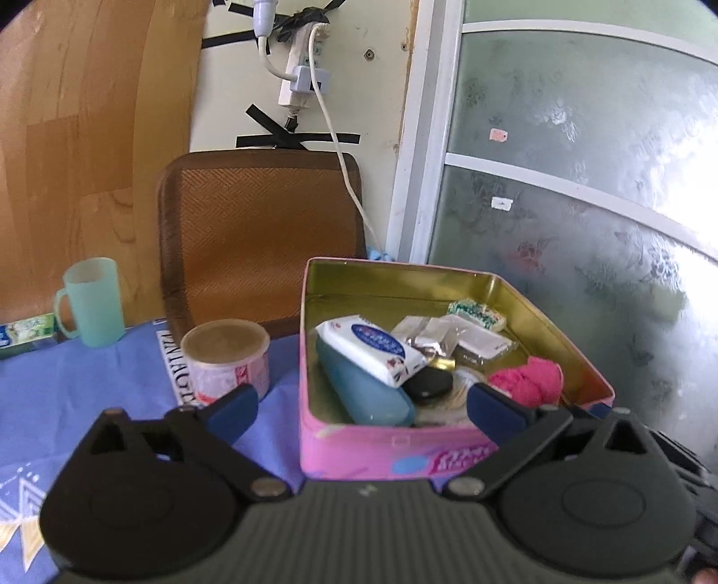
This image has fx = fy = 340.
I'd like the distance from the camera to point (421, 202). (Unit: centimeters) 61.1 cm
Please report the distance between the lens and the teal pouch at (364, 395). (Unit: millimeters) 269 mm
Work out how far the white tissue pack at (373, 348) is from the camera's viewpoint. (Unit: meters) 0.301 m
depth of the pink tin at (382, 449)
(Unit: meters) 0.210 m
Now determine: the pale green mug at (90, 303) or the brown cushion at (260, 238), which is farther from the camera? the brown cushion
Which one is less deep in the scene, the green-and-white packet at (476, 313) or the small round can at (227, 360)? the small round can
